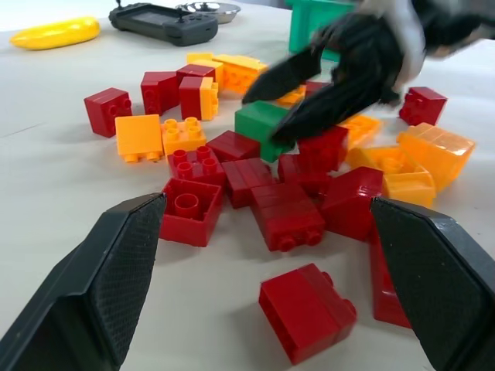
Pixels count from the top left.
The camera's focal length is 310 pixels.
### Please work out how wide the red brick is. Measure in mm. Just the number.
34

### Give me the range from the camera to the red brick. Measure in mm. Just the number.
134

